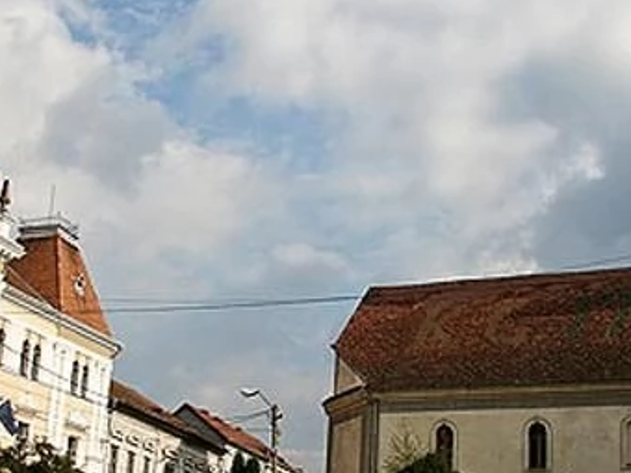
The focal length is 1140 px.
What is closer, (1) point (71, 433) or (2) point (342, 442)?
(1) point (71, 433)

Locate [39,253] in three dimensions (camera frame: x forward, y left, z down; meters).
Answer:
(50.29, 11.99, 0.76)

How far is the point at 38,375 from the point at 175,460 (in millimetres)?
17823

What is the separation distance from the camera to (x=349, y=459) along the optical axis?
59896mm

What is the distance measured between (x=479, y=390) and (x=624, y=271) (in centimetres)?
1155

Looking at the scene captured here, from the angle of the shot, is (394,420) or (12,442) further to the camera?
(394,420)

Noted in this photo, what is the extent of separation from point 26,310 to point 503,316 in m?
25.7

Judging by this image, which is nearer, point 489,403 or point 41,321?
point 41,321

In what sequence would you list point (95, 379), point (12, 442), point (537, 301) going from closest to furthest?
point (12, 442)
point (95, 379)
point (537, 301)

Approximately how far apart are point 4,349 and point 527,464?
2535cm

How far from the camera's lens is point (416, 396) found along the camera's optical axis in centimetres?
5694

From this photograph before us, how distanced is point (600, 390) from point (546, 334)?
4.72 metres

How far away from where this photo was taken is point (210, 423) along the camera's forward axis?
74654 millimetres

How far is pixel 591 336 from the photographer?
5542cm

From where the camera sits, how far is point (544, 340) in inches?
2216

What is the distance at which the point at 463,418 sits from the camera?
55.8m

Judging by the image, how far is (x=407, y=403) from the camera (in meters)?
57.1

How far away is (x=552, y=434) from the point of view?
176ft

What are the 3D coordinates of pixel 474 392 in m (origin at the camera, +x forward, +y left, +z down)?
(55.61, -7.84, 7.70)

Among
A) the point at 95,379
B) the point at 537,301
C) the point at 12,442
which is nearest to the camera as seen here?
the point at 12,442

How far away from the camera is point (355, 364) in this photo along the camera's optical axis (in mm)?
60418

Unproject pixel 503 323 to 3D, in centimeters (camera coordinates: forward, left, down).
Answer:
(5863, -979, 453)

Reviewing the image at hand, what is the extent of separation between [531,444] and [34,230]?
82.8ft
